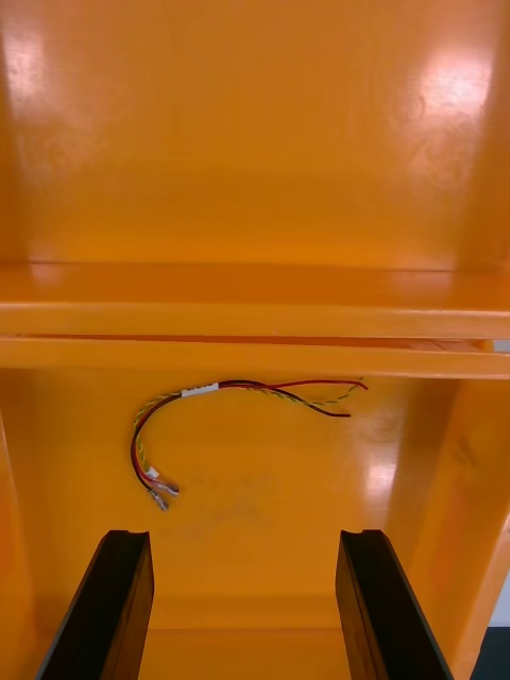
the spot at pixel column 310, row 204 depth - 9.2 inches.
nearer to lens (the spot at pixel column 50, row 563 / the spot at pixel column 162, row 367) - The spot at pixel column 162, row 367.
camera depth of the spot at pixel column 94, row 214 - 9.0 inches.
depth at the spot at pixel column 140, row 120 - 8.4 inches.
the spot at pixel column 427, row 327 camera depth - 7.7 inches.
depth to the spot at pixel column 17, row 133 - 8.4 inches.
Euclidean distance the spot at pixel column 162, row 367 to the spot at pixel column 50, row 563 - 9.0 inches.
